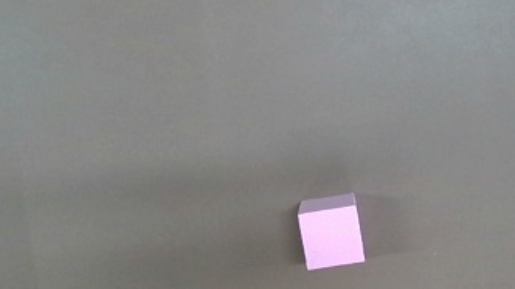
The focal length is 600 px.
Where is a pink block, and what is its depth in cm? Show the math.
Position in the image: (329, 218)
Endpoints: (325, 198), (336, 264)
Span in the image = √((336 − 325)² + (264 − 198)²) = 67 px
Physical span ≈ 6.9 cm
Distance = focal length × physical span ÷ span in the image = 600 × 6.9 ÷ 67 = 61.8 cm
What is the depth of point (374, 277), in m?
0.680
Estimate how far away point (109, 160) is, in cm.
66.8
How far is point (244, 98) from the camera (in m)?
0.656
